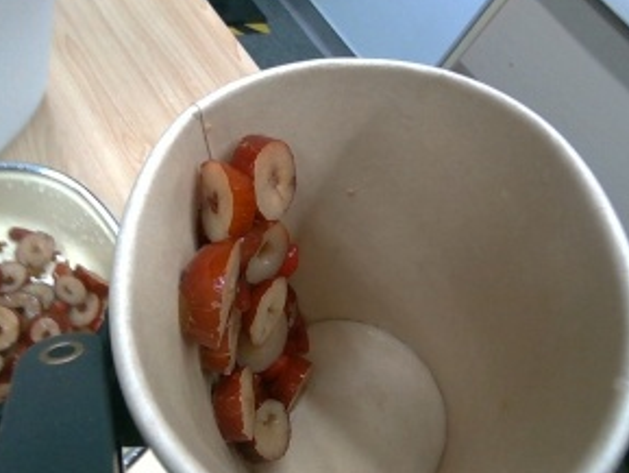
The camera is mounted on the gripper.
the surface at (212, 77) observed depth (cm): 49
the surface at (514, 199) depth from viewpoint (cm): 9
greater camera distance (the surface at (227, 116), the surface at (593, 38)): surface at (593, 38)
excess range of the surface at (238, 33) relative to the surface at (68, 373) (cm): 151
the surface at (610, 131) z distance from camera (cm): 121
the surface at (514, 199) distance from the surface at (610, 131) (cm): 135
